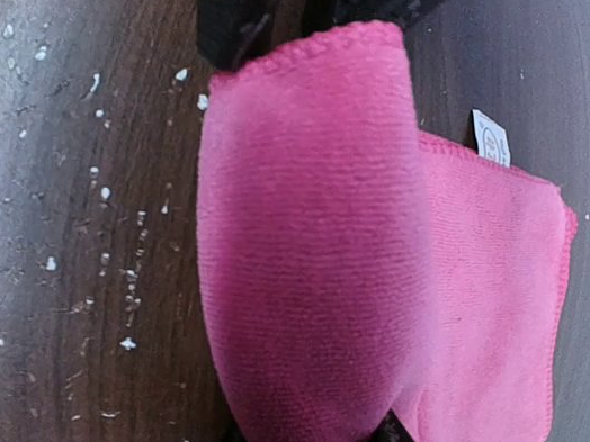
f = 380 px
**the spot at (143, 380) further than 210 mm from cam**
no

**depth from camera for the spot at (207, 429)**
101 mm

**What's the distance from my viewpoint to the spot at (15, 277)?**
79 mm

